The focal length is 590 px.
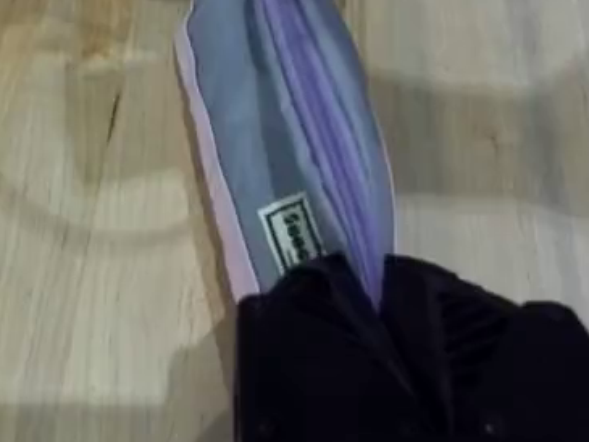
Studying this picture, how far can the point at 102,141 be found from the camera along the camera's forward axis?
0.28 m

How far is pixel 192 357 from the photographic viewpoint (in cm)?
25.6

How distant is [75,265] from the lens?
0.845 feet

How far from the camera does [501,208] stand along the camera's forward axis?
33.2 cm

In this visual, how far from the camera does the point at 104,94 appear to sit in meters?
0.30

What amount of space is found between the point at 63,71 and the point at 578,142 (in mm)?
294

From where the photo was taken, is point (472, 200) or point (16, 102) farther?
point (472, 200)

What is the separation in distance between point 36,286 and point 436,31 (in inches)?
10.86

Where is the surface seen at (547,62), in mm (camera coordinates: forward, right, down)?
(385, 155, -98)

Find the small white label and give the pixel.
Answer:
[296,233]

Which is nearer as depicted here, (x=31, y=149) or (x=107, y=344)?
(x=107, y=344)

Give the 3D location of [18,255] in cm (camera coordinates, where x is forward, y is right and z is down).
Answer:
(25.2, -12.4, 1.6)

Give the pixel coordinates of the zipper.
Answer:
(309, 108)

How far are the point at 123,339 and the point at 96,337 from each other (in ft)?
0.04

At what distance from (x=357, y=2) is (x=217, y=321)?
218mm

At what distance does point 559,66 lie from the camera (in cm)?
38.7

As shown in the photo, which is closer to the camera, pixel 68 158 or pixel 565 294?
pixel 68 158

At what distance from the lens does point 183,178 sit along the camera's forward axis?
28.9 cm

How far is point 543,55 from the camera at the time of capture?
1.270 ft
